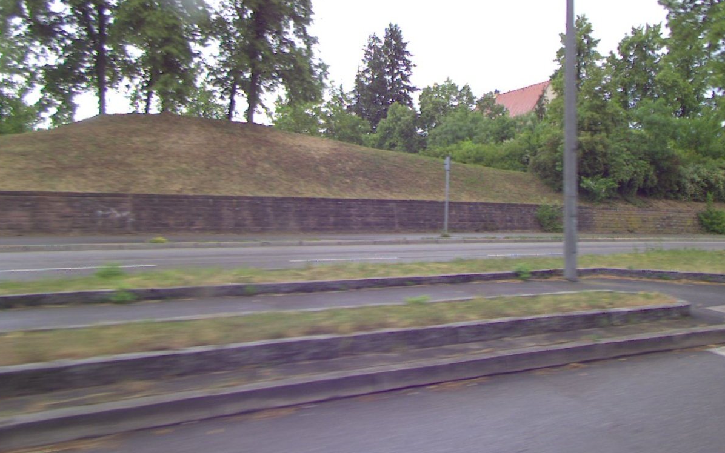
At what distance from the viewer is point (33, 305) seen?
6842mm

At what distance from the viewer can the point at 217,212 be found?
65.7 feet

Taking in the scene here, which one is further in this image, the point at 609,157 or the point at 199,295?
the point at 609,157

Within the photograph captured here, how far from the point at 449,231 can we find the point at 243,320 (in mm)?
16932

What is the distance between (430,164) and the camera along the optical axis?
96.2ft

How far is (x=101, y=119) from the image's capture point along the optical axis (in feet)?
82.5

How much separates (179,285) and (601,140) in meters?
26.8

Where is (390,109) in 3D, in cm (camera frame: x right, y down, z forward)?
(300, -1214, 6406)

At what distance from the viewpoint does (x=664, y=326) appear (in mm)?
6920

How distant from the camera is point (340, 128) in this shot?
122 feet

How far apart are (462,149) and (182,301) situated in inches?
1149

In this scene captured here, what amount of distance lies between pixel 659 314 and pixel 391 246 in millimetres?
11443

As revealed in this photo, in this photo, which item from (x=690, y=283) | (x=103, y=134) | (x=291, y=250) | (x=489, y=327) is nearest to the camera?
(x=489, y=327)

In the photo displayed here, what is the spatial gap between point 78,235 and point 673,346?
15.6 meters

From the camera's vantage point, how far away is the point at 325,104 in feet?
124

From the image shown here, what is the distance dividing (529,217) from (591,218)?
3.97 meters

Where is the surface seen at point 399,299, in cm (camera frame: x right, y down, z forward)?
(50, 95, 815)

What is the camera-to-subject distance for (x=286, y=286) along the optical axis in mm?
8271

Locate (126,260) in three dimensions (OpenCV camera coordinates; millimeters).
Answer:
(-5154, 702, 13157)

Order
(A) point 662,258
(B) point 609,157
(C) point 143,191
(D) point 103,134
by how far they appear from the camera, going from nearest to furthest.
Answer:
(A) point 662,258 → (C) point 143,191 → (D) point 103,134 → (B) point 609,157

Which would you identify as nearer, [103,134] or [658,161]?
[103,134]

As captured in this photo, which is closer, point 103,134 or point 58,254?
point 58,254

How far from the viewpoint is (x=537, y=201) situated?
27.4m
